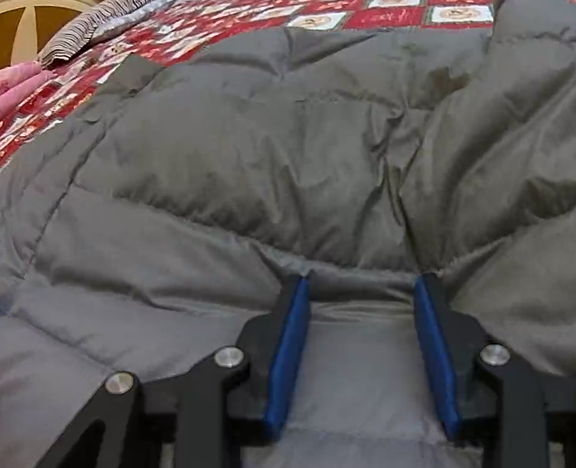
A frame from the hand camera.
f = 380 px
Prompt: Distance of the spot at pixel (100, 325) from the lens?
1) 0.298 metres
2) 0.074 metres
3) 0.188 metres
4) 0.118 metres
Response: 4)

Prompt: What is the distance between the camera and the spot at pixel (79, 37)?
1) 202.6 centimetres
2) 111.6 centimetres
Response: 2)

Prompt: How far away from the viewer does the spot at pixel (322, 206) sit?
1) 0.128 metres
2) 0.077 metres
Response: 1)

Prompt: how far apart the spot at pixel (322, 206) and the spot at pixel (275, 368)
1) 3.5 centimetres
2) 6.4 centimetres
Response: 2)

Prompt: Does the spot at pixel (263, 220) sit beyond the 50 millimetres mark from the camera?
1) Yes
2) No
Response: 1)

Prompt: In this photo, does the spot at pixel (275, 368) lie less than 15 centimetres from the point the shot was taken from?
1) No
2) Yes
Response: 2)

